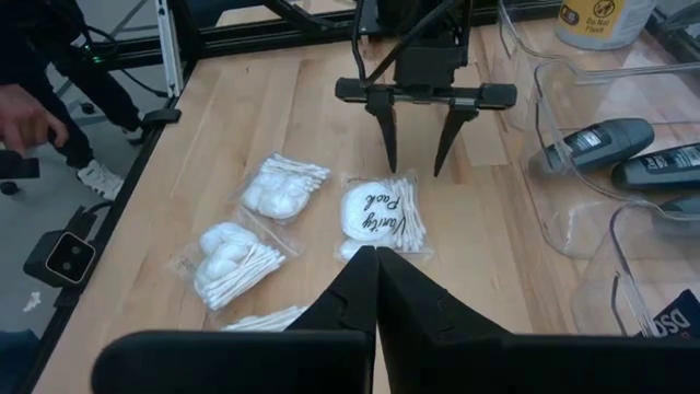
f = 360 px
How far into the scene is the point at x=177, y=203, counting from the camera? Reply in plain English. -> Around 43.4 centimetres.
between the point at x=492, y=270 and the point at x=410, y=181 which is further from camera
Reply in plain English. -> The point at x=410, y=181, by depth.
What is the depth value of the point at x=486, y=242? Reply in plain English. -> That's 34.6 centimetres.
Estimate the distance between the camera and the point at x=302, y=185. Reply in plain English. -> 39.7 centimetres.
Camera distance of the point at x=459, y=227? Reply in plain English. -> Maybe 36.0 centimetres.
The point at x=492, y=270 and the point at x=459, y=227: distance? Reply in plain English. -> Best guess: 5.4 centimetres.
